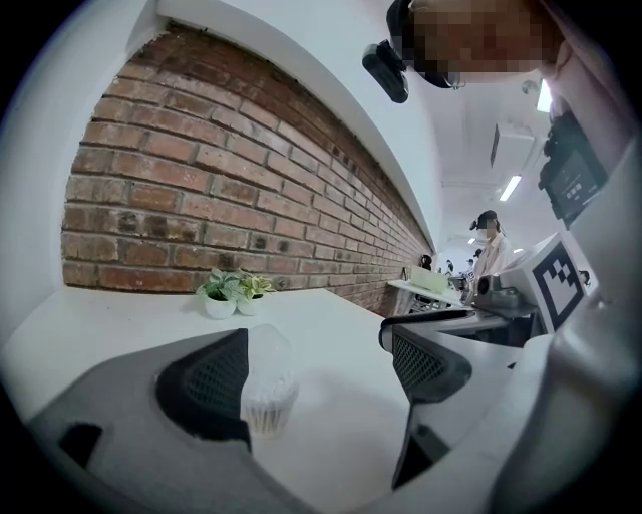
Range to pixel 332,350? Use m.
0.252 m
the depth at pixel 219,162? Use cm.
28.3 cm
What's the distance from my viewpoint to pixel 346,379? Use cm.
18.6 cm
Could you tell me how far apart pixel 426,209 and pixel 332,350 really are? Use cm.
165.6 cm
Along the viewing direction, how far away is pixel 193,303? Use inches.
10.3 in
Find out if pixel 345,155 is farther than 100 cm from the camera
nope
